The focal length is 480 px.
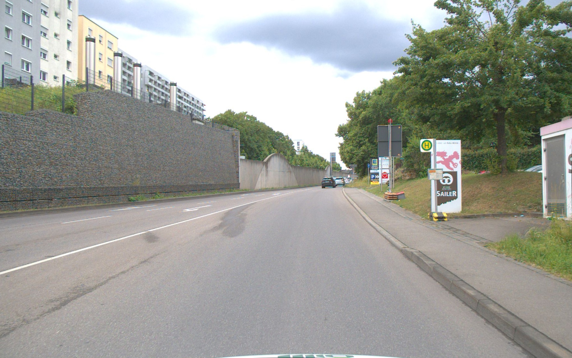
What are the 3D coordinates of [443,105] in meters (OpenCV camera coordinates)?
(5.69, -2.50, 17.96)

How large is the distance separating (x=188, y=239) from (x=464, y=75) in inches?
478

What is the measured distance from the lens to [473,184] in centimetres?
1874

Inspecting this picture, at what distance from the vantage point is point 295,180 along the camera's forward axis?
7964cm

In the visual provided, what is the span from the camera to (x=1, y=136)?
19.1 meters

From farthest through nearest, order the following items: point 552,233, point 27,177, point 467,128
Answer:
point 27,177, point 467,128, point 552,233

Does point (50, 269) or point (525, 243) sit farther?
point (525, 243)

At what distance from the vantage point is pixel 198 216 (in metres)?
18.3

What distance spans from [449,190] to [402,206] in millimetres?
4284

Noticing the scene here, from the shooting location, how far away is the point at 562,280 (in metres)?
6.27

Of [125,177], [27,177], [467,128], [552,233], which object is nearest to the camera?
[552,233]

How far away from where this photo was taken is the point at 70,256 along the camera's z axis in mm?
8848

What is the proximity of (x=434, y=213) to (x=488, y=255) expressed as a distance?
7.09 meters

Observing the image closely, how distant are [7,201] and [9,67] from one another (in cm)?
4044

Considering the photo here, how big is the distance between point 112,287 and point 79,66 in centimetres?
7143

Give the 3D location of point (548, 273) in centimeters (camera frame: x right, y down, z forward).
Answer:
(357, 129, 666)

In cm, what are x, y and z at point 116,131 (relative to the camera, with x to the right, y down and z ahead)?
(-1016, -247, 2811)

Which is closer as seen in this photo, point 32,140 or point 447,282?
point 447,282

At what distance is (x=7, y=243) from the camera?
34.3 ft

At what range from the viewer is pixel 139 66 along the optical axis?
121ft

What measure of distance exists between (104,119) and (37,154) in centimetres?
630

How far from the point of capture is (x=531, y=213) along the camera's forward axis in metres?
15.7
